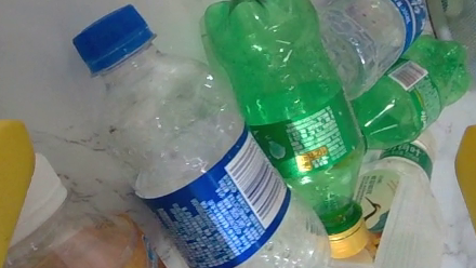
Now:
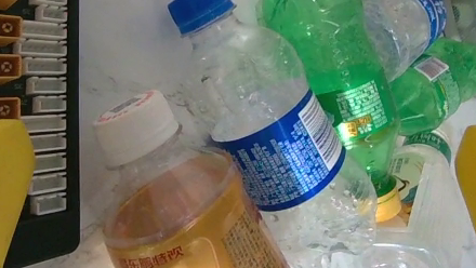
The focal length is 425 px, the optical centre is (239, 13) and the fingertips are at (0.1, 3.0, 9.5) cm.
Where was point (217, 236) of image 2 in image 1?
out of view
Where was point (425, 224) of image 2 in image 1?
[395, 256]
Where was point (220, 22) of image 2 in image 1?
[136, 57]
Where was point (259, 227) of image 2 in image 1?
out of view
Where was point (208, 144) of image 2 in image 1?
[126, 200]
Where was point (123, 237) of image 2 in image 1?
out of view
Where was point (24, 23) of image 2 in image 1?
out of view
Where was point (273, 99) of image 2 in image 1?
[197, 150]
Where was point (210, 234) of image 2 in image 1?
out of view
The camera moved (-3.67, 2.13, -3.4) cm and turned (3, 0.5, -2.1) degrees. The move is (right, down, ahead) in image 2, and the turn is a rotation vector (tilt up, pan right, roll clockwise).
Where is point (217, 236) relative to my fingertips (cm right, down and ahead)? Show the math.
In image 1: out of view, so can't triangulate
Estimated depth ≈ 14.9 cm
Right of the camera = (x − centre x) × depth ÷ focal length = (217 − 239) × 14.9 ÷ 425 = -0.8 cm
Down from the camera = (y − centre y) × depth ÷ focal length = (236 − 13) × 14.9 ÷ 425 = 7.8 cm
Offset = (right, down, depth) − fingertips = (-0.8, 7.8, 14.9) − (0.1, 3.0, 9.5) = (-0.9, 4.8, 5.4) cm
Between the fingers? no
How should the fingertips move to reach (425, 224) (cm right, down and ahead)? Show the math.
In image 1: (395, 256)
Lens distortion: small
Corrected for the turn = (395, 256) rotated by (-3, -0.5, 2.1) degrees = (386, 291)
Shift in y = 291 − 224 = 67 px
Pixels from centre = 291 − 13 = 278 px
Depth = (focal length × move down − pixels from centre × move ahead) ÷ shift = (425 × 2.13 − 278 × (-3.4)) ÷ 67 = (905.25 − (-945.2)) ÷ 67 = 1850.45 ÷ 67 = 27.6 cm
Right of the camera ≈ 12.2 cm
Down from the camera ≈ 13.9 cm
Offset = (right, down, depth) − fingertips = (12.2, 13.9, 27.6) − (0.1, 3.0, 9.5) = (12.1, 10.9, 18.1) cm
Between the fingers? no
